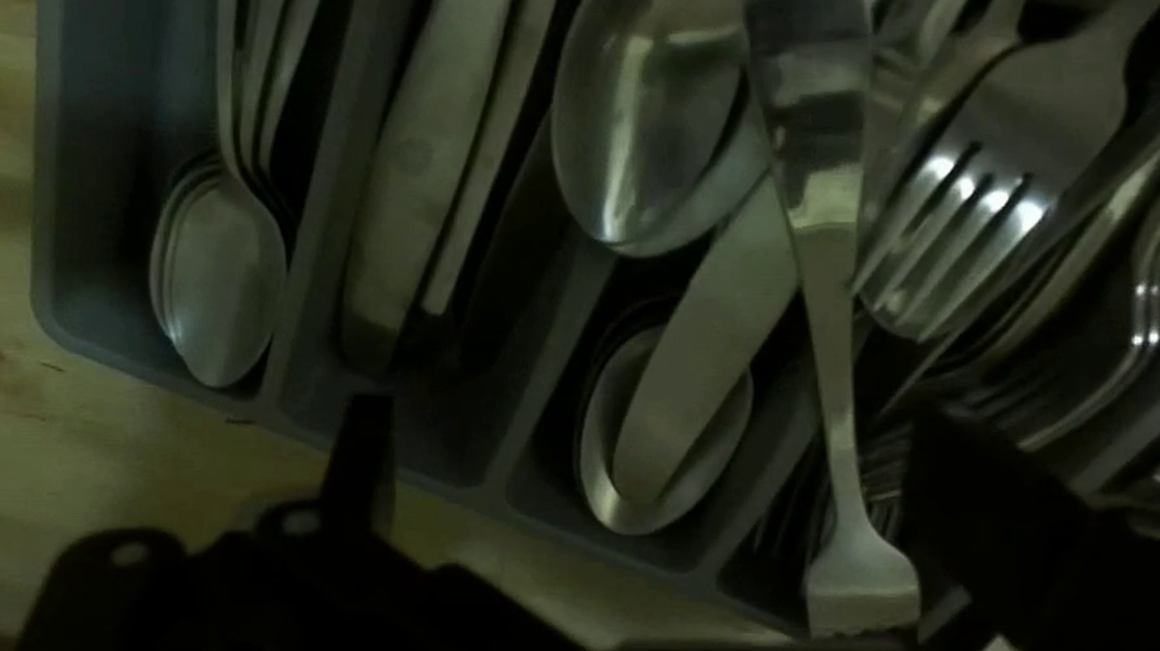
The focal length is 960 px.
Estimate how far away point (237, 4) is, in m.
0.220
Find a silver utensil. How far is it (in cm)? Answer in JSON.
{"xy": [808, 5], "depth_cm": 18.3}
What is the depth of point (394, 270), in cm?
25.0
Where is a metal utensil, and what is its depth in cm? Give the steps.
Location: (652, 47)
Opposite edges: (565, 43), (741, 51)
Apparent span = √((741 - 565)² + (51 - 43)²) = 176 px
Real span ≈ 3.5 cm
Depth = focal length · real span / apparent span = 960 · 3.5 / 176 = 19.1 cm
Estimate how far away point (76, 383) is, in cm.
33.4
